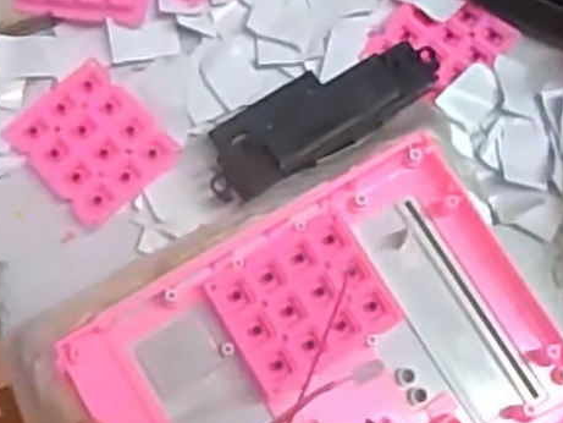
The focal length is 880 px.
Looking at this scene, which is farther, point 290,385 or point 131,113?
point 131,113

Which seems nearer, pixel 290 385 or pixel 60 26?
pixel 290 385

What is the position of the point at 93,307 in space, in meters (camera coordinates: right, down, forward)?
(-0.068, 0.035, 0.325)

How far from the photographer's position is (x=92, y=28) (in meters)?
0.40

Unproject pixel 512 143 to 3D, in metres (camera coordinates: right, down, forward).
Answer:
(0.103, -0.030, 0.384)

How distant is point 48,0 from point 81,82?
3.9cm

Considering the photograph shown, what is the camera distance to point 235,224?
0.34 metres

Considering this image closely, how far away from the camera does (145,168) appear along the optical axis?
37.6cm

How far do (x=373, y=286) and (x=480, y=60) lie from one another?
123mm

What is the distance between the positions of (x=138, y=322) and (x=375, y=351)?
90 millimetres

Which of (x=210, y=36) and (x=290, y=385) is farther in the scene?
(x=210, y=36)

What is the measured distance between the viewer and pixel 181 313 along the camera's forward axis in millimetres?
337

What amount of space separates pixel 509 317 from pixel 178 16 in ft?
0.63

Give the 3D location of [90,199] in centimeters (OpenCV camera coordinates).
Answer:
(-7.9, -0.5, 37.1)

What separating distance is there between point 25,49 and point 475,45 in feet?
0.67

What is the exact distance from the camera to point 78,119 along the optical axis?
1.246 ft

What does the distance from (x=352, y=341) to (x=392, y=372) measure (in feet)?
0.07

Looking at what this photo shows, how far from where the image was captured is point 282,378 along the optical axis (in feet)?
1.07

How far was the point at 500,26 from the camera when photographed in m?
0.40

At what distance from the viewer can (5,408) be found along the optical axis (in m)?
0.20

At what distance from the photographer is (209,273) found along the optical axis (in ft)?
1.11
